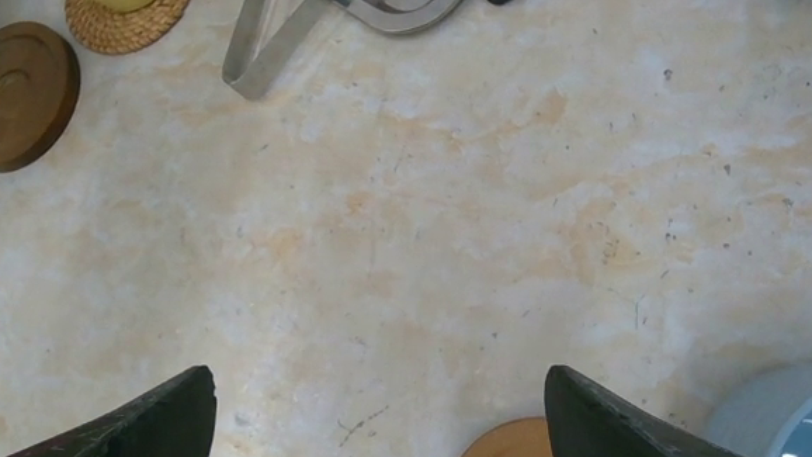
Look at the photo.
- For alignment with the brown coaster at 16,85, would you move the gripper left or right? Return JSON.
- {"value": "left"}
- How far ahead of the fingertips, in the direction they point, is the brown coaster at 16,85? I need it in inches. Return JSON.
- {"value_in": 12.0}
